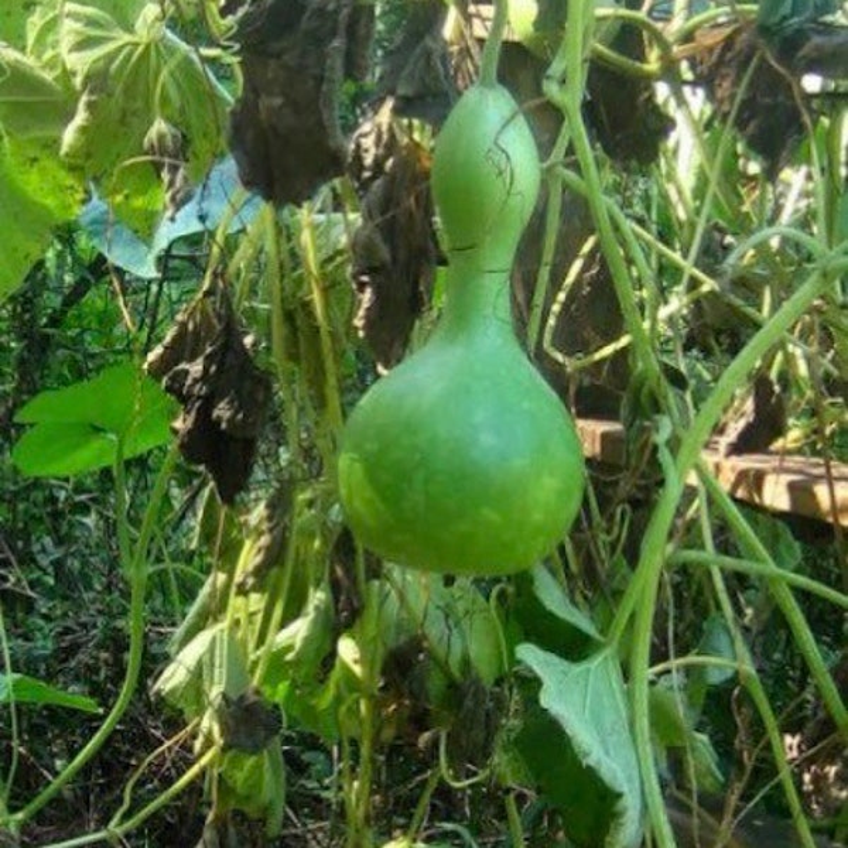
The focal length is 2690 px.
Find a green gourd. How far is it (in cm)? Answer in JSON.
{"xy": [467, 382], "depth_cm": 139.2}
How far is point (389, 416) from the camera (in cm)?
138.6
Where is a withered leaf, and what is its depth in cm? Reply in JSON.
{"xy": [390, 236], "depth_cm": 152.2}
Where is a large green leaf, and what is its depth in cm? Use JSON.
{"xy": [178, 225], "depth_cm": 194.4}
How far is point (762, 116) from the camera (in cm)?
171.6
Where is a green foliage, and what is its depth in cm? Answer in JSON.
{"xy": [93, 423], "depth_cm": 222.6}
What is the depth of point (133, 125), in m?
1.813
